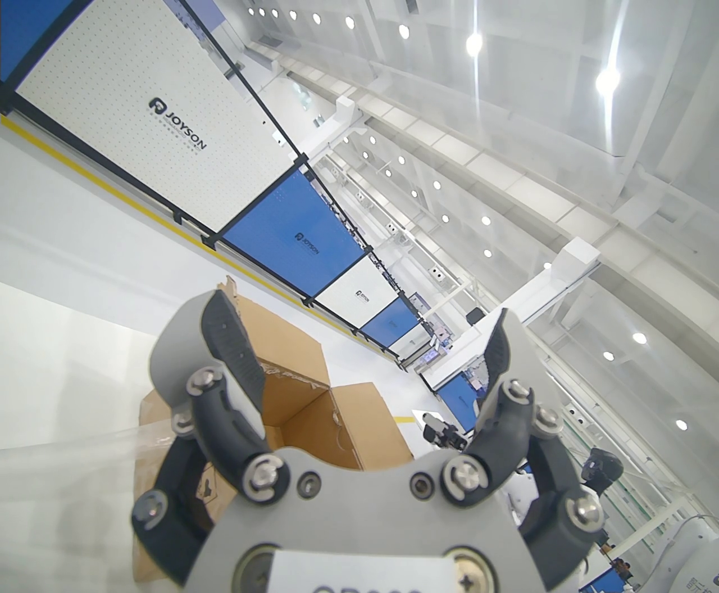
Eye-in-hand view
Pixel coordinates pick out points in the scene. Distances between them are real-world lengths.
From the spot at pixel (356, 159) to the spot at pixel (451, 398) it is 9.20 metres.
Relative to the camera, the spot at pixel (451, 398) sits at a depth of 7.86 metres.
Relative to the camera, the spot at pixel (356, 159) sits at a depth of 10.35 metres.
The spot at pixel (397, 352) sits 6.96 metres from the camera.
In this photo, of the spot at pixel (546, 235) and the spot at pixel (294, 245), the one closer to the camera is the spot at pixel (294, 245).
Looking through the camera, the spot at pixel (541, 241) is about 8.09 metres away.
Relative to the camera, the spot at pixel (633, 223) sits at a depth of 6.78 metres.
